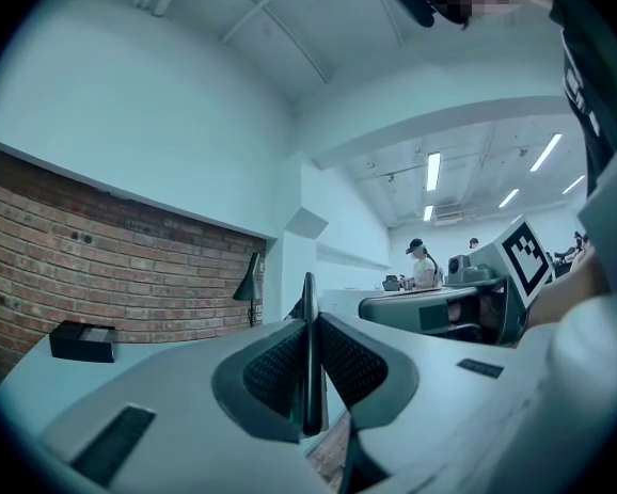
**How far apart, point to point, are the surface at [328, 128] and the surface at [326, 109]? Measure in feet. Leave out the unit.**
1.0

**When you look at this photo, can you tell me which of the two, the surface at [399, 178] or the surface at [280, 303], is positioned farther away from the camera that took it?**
surface at [399, 178]

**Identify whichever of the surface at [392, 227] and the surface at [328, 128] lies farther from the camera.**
surface at [392, 227]

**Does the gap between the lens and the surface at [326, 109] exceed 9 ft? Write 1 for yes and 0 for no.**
0

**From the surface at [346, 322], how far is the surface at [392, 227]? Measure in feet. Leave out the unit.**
19.7

